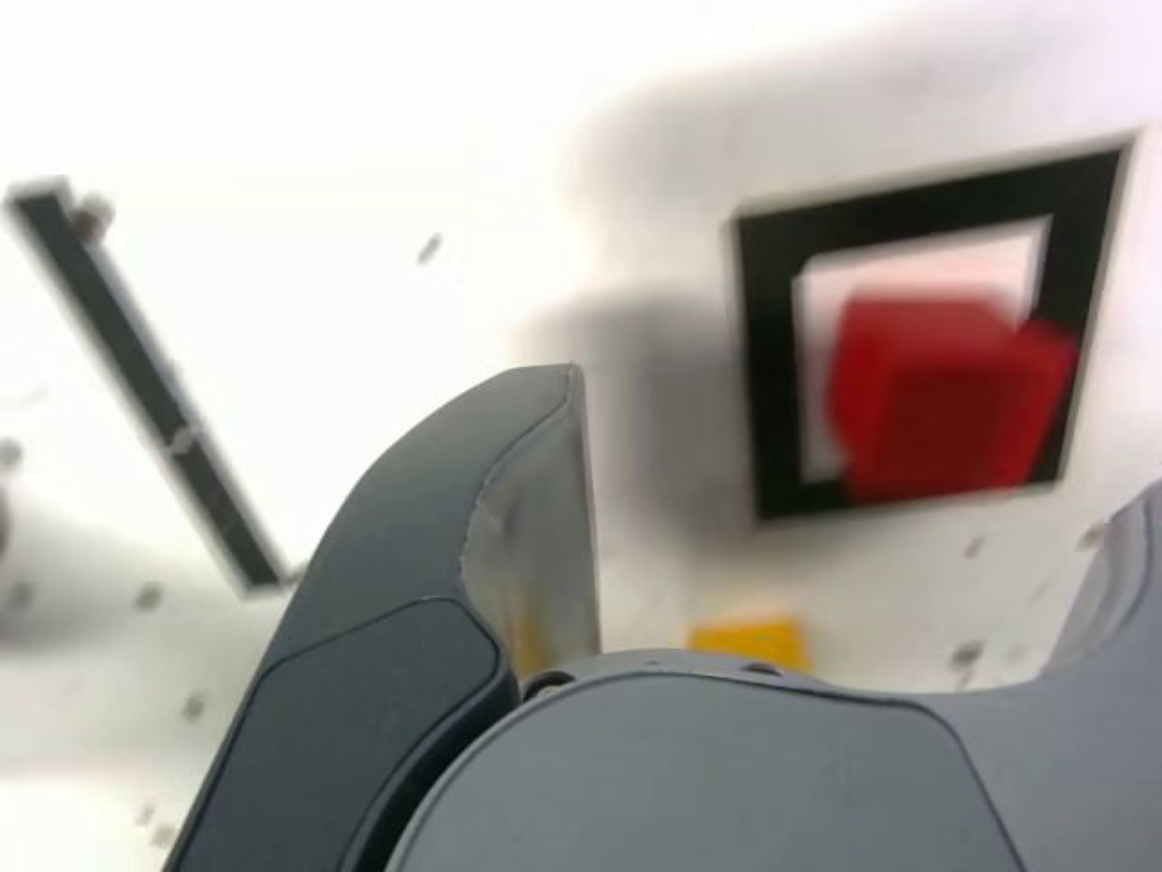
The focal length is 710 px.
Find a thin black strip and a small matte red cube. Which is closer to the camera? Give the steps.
Thin black strip: pixel (91, 289), depth ≈ 20.2 cm
Small matte red cube: pixel (941, 389), depth ≈ 16.4 cm
Comparison: 16.4 < 20.2
Answer: small matte red cube
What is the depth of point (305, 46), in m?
0.167
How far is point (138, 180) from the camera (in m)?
0.185
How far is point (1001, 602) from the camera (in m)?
0.252
